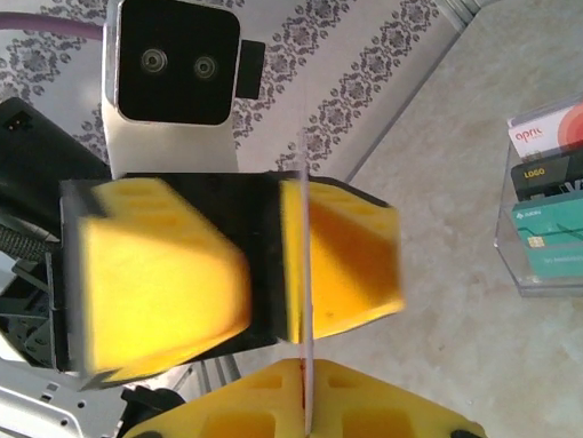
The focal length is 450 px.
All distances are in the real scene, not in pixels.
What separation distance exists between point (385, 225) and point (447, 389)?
27.2 centimetres

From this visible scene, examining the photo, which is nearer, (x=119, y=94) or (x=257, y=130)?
(x=119, y=94)

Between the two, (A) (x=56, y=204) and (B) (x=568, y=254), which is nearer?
(A) (x=56, y=204)

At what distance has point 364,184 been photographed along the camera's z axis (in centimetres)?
68.9

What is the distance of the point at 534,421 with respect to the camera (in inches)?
11.02

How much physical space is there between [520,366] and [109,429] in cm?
34.5

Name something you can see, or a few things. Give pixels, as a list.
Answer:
- clear stand (506, 245)

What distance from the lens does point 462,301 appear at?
389mm

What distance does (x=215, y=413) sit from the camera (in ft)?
0.231

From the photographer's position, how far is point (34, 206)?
0.202 meters

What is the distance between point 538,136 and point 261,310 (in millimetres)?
272

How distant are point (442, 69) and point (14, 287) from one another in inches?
26.79

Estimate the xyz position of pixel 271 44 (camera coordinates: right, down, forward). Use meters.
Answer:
(-0.032, -0.285, 0.729)

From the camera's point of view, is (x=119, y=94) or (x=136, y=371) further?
(x=119, y=94)

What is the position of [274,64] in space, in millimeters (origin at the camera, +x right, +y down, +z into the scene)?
(-27, -254, 737)

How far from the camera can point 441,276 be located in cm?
42.9

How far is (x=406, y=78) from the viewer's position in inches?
31.77

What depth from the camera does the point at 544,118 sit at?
322mm
